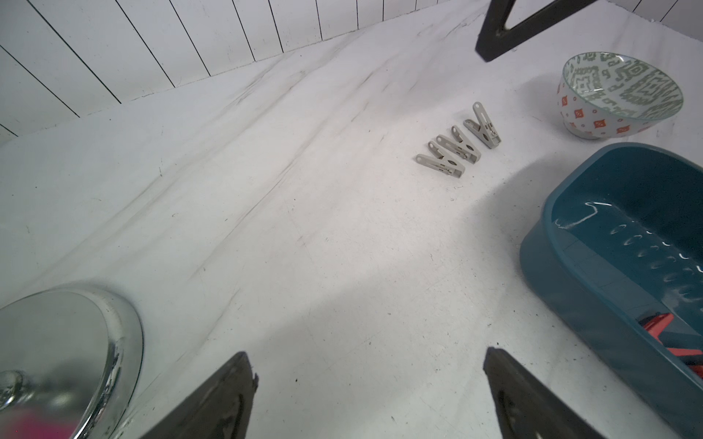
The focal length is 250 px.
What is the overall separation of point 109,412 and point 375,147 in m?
0.32

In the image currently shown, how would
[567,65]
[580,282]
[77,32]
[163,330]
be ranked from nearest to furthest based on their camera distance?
[580,282]
[163,330]
[567,65]
[77,32]

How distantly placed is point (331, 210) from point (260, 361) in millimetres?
142

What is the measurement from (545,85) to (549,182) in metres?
0.18

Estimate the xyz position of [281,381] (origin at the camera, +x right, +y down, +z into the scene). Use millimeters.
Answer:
(-63, 117, 190)

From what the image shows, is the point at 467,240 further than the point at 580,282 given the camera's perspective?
Yes

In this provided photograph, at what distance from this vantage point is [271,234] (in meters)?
0.25

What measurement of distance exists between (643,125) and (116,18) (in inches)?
24.47

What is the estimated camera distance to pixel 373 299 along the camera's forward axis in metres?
0.22

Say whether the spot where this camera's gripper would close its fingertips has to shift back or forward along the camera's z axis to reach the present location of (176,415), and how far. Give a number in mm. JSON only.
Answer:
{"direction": "back", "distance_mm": 31}

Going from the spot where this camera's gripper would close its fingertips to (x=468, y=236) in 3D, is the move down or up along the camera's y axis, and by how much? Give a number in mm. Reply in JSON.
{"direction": "up", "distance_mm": 35}

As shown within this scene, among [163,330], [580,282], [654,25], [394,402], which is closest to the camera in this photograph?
[580,282]

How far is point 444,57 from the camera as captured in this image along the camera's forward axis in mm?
393

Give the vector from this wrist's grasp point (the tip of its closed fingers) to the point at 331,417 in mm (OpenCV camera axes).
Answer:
(-23, 85, 85)

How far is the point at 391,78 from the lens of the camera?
369 mm

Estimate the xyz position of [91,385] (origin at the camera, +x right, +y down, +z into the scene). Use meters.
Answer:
(-0.194, 0.111, 0.176)

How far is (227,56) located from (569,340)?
0.56 meters

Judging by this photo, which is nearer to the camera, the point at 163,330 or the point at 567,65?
the point at 163,330

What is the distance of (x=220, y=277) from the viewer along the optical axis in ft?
0.75

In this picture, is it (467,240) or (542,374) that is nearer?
(542,374)

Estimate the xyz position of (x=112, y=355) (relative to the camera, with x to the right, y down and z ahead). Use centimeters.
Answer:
(-18.6, 9.4, 18.3)

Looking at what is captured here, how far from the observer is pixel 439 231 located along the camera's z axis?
249 mm

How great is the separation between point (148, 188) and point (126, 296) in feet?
0.38

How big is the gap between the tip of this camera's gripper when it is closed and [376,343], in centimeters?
11.7

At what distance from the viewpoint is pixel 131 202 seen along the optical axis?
10.63 inches

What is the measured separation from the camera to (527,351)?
0.653 ft

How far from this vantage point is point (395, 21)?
45.2cm
